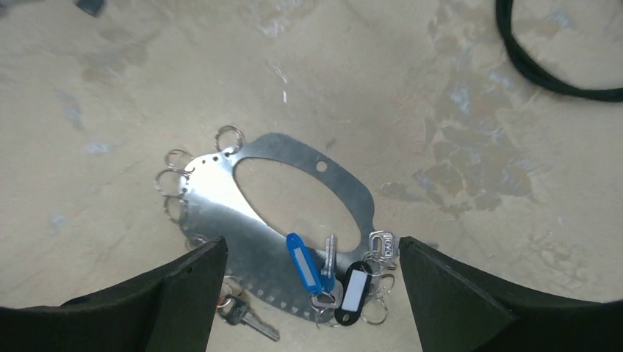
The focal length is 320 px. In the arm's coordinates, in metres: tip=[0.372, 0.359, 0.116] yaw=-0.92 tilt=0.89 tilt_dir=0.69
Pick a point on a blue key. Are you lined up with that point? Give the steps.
Blue key: pixel (303, 262)
Spot straight below the gripper: (320, 223)
Offset right in the picture ~ -0.012 m
Offset up in the picture ~ -0.029 m
Picture right, in the arm's axes = (cos(yaw), sin(yaw)) = (cos(-0.92), sin(-0.92)) = (0.606, -0.796)
Picture up, in the arm's axes = (-sin(yaw), cos(yaw)) = (0.796, 0.606)
Move = offset right * picture right + offset up * picture up = -0.012 * (0.606, -0.796) + (-0.029) * (0.796, 0.606) = (-0.030, -0.008) m
Target = tip + move = (0.372, 0.359) + (-0.030, -0.008) = (0.342, 0.351) m
Distance to move = sqrt((-0.030)**2 + (-0.008)**2) = 0.031 m
Lined up (within 0.02 m)? 0.031 >= 0.02, so no
